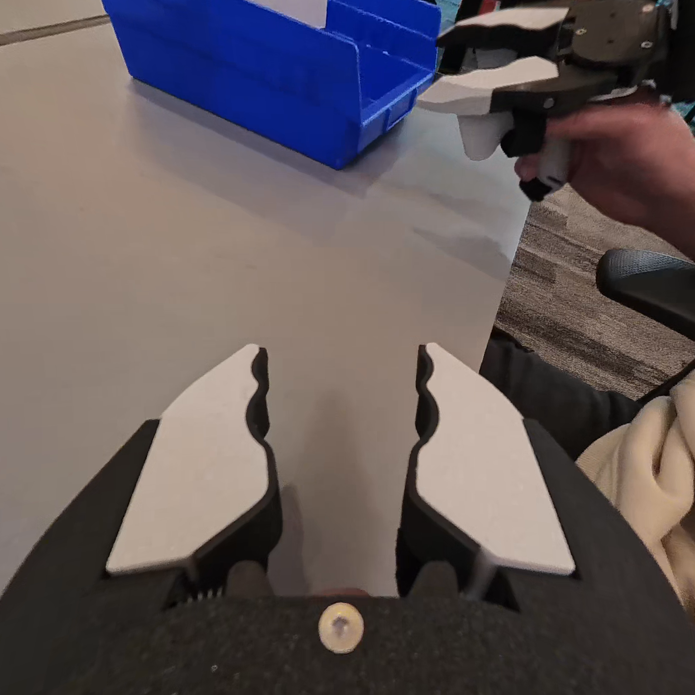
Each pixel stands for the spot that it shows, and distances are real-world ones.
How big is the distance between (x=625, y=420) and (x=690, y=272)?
143 mm

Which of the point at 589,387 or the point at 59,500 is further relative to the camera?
the point at 589,387

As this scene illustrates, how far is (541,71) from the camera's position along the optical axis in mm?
256

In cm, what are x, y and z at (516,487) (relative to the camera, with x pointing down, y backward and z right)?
(2.8, -7.1, 3.4)

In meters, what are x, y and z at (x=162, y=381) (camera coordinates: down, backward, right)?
(0.021, -0.208, -0.105)

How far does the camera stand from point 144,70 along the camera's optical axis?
1.345ft

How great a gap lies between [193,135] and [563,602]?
443 mm

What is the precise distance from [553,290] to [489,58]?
4.368 feet

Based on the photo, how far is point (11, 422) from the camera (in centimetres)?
17.9

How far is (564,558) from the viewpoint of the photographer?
0.192ft

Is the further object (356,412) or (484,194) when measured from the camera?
(484,194)

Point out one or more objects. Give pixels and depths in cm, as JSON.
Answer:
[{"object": "bin", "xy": [251, 62], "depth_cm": 34.6}, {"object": "black chair armrest", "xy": [688, 297], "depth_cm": 31.4}, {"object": "bare grey table", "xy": [100, 245], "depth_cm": 26.3}]

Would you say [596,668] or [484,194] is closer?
[596,668]

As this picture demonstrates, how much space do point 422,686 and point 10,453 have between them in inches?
8.40

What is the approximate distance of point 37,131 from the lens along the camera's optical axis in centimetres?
33.3

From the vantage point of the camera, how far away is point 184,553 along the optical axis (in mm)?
59

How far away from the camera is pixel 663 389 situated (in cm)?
40.1

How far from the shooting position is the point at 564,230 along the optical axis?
5.738 feet
